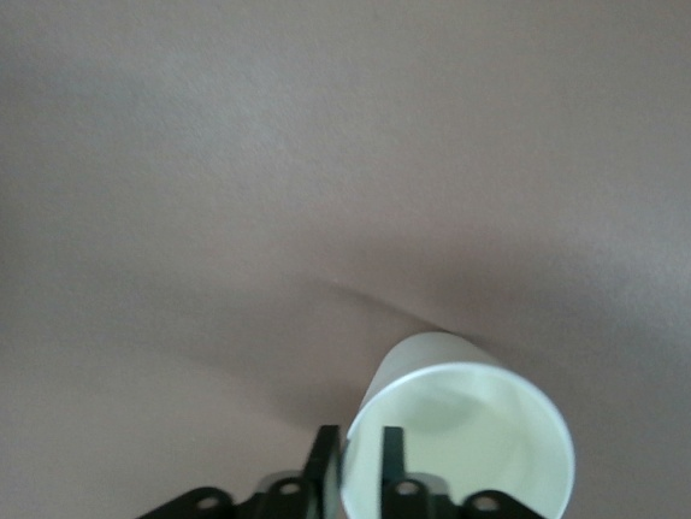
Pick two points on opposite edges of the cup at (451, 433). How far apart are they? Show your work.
True span ≈ 7.2 cm
Edge pixels: (345, 450), (563, 417)
Apparent span = √((563 − 345)² + (450 − 417)²) = 220 px
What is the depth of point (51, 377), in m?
0.234
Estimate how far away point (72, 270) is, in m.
0.223
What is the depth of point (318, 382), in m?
0.235
